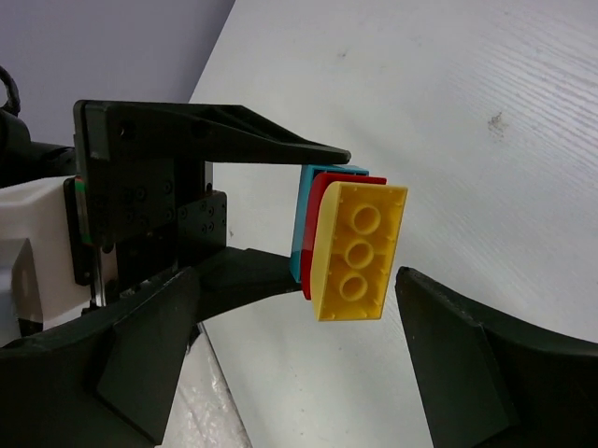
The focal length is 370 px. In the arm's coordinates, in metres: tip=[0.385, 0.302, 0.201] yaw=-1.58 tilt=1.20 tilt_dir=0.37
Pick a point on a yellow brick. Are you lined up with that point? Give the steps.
Yellow brick: pixel (359, 250)
Going straight down, the gripper lands at: (322, 275)
Gap right in the picture: about 0.013 m
Gap up in the picture: about 0.010 m
Picture right, in the arm's axes = (cos(yaw), sin(yaw)) = (cos(-1.58), sin(-1.58)) = (-0.009, -1.000)
Picture up, in the arm's axes = (-sin(yaw), cos(yaw)) = (1.000, -0.009)
Move = gap right * picture right + gap up * picture up = 0.013 * (-0.009, -1.000) + 0.010 * (1.000, -0.009) = (0.010, -0.013) m
Target = tip + move = (0.385, 0.302) + (0.010, -0.013) = (0.395, 0.289) m
Distance to move = sqrt(0.010^2 + (-0.013)^2) = 0.016 m
Lined up (within 0.02 m)? 0.016 < 0.02, so yes
